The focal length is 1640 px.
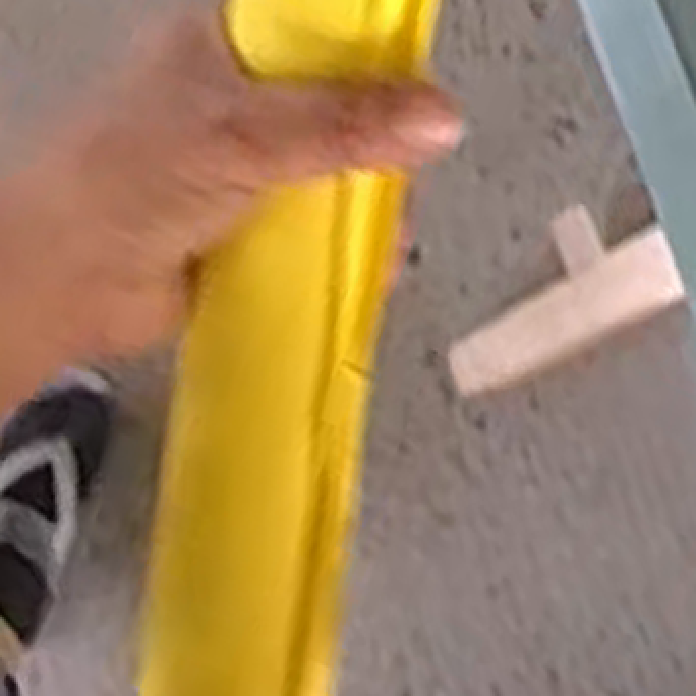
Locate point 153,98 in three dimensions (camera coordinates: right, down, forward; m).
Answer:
(-0.047, -0.060, 0.388)

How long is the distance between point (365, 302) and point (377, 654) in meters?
1.005

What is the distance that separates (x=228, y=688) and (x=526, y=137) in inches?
39.76

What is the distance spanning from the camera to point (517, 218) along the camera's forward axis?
4.607 ft

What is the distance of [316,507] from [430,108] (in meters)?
0.111

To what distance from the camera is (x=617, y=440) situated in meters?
1.363

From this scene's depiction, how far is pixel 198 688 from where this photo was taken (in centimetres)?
44.2

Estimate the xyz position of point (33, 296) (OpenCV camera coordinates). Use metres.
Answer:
(-0.075, -0.012, 0.390)

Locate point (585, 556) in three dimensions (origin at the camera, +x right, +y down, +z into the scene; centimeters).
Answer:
(19.3, 16.8, 136.5)

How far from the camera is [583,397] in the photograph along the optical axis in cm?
136.3

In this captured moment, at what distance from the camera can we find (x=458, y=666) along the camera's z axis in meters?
1.361

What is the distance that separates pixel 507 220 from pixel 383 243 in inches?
39.98

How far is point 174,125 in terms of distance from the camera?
38.1 centimetres

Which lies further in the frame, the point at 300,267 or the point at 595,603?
the point at 595,603

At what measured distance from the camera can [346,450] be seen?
429mm

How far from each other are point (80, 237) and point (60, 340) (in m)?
0.029

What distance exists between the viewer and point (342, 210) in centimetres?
40.0

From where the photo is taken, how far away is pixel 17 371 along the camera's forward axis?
0.399 meters

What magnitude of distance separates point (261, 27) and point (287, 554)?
137 mm
